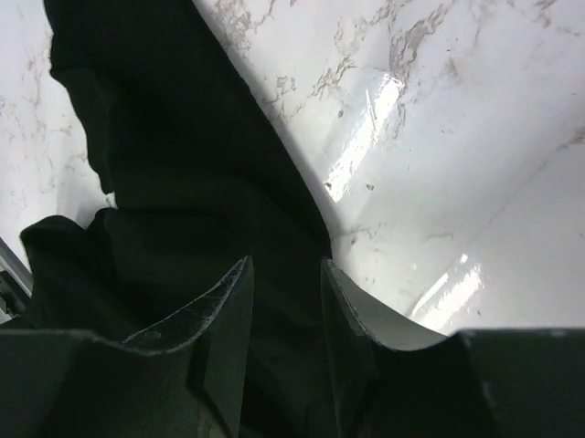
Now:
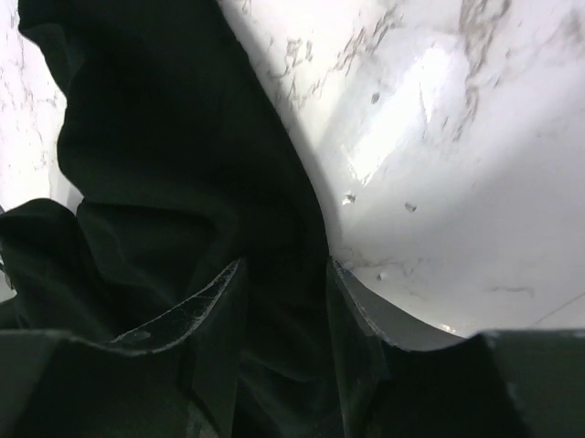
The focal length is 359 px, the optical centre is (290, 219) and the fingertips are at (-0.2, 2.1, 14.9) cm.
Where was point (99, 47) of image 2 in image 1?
[125, 85]
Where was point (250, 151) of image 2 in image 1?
[254, 155]
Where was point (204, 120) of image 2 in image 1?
[215, 135]
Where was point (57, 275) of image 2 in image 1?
[78, 277]
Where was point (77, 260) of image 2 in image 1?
[97, 262]
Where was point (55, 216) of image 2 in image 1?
[70, 229]
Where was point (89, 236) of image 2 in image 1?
[115, 236]
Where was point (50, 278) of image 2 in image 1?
[72, 281]
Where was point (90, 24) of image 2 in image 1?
[117, 68]
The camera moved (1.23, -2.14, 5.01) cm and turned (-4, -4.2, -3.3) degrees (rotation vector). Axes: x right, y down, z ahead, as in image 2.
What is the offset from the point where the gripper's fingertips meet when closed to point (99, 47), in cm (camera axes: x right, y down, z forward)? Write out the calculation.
Match in image 1: (125, 85)
Lens distortion: small
With the camera's turn undone = (125, 85) rotated by (4, 4.2, 3.3) degrees = (160, 52)
Shift in x = 160 - 99 = 61 px
Pixels from centre = 160 - 290 = -130 px
Depth = (focal length × move right - pixels from centre × move ahead) / shift = (359 × 1.23 - (-130) × 5.01) / 61 = (441.57 - (-651.3)) / 61 = 1092.87 / 61 = 17.9 cm
Right of the camera ≈ -9.7 cm
Down from the camera ≈ -8.7 cm
Offset = (right, down, depth) - fingertips = (-9.7, -8.7, 17.9) - (-0.2, 2.1, 14.9) = (-9.5, -10.8, 3.0) cm
Between the fingers? no
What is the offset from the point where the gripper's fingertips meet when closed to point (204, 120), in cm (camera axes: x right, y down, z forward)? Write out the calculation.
Match in image 1: (215, 135)
Lens distortion: small
With the camera's turn undone = (215, 135) rotated by (4, 4.2, 3.3) degrees = (247, 106)
Shift in x = 247 - 204 = 43 px
Pixels from centre = 247 - 290 = -43 px
Depth = (focal length × move right - pixels from centre × move ahead) / shift = (359 × 1.23 - (-43) × 5.01) / 43 = (441.57 - (-215.43)) / 43 = 657 / 43 = 15.3 cm
Right of the camera = (x - centre x) × depth / focal length = (204 - 290) × 15.3 / 359 = -3.7 cm
Down from the camera = (y - centre y) × depth / focal length = (120 - 219) × 15.3 / 359 = -4.2 cm
Offset = (right, down, depth) - fingertips = (-3.7, -4.2, 15.3) - (-0.2, 2.1, 14.9) = (-3.5, -6.3, 0.4) cm
Between the fingers? no
